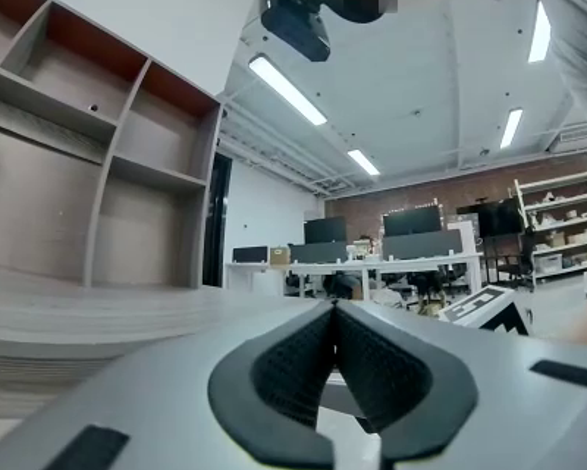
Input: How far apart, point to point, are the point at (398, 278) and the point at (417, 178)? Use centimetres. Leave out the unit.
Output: 240
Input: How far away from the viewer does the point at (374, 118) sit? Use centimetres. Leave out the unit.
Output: 293
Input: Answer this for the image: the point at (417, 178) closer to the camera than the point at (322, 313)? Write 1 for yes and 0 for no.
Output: 0
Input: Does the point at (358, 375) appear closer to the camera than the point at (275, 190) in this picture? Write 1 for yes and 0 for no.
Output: 1
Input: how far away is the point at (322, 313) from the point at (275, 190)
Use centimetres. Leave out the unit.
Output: 474
